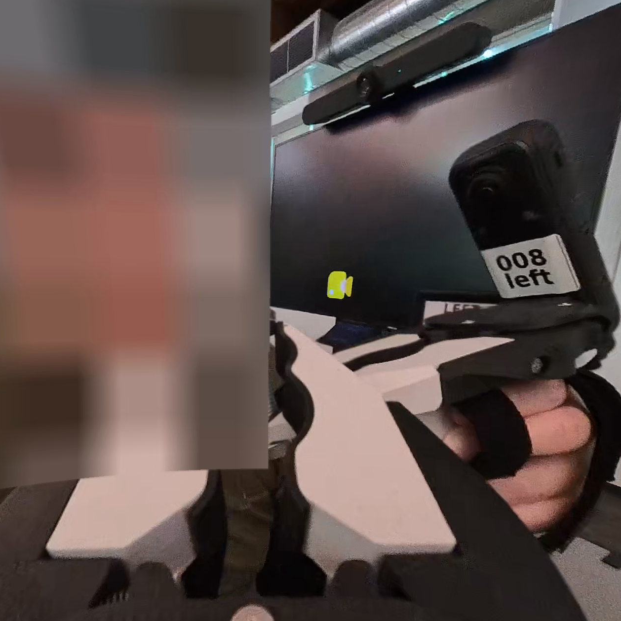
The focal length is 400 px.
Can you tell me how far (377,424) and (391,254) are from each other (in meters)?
1.766

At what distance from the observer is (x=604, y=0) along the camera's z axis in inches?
96.93

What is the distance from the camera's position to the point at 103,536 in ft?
0.186

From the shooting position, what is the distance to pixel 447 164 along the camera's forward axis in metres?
1.635

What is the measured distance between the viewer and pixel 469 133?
1.578 meters

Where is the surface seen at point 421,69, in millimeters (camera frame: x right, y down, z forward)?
(380, -862, 1644)

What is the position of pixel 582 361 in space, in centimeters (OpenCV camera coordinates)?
(11.1, 2.4, 18.2)

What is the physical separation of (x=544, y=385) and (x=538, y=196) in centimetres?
8.3

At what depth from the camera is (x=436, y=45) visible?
1.580 metres

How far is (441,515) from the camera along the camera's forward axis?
6.8 centimetres

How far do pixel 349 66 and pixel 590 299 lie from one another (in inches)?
145.77

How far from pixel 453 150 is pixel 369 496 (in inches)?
68.25

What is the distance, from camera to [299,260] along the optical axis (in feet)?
7.416

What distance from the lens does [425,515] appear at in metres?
0.067

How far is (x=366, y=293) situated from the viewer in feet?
6.258

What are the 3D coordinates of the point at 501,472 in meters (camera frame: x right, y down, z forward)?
(0.069, 0.061, 0.152)
